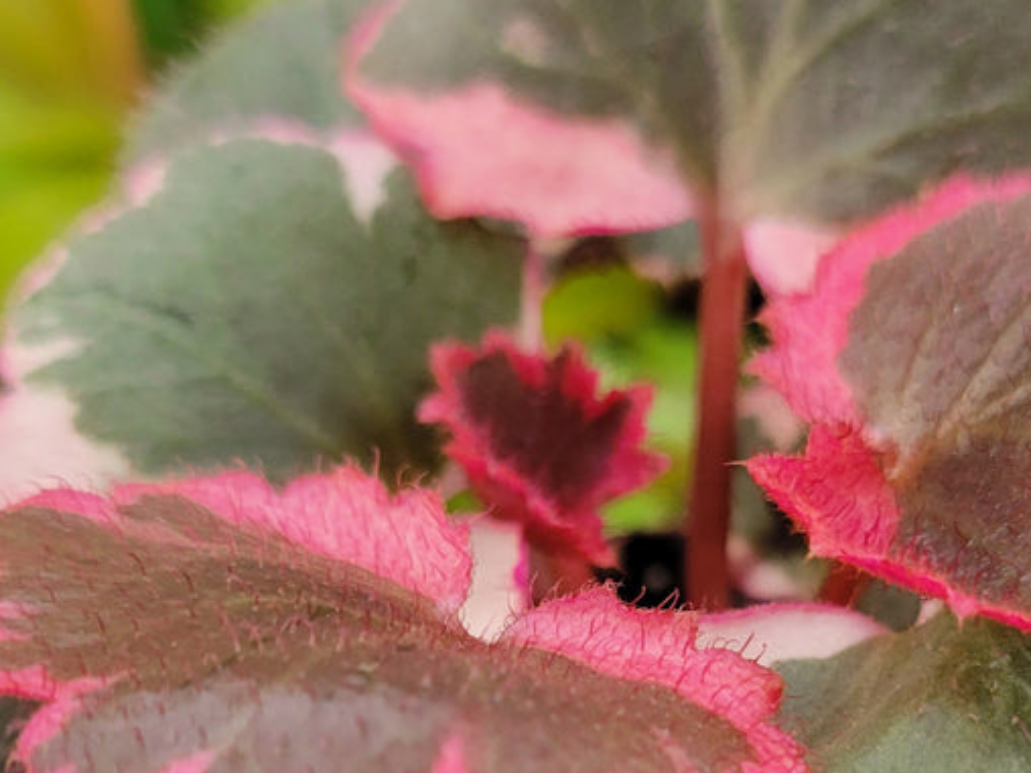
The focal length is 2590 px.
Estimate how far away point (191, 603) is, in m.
0.13
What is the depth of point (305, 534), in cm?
14.0
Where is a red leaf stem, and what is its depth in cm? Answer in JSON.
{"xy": [717, 412], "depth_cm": 18.5}
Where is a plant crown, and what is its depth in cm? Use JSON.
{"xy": [810, 767], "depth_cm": 14.5}
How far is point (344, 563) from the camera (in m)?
0.14
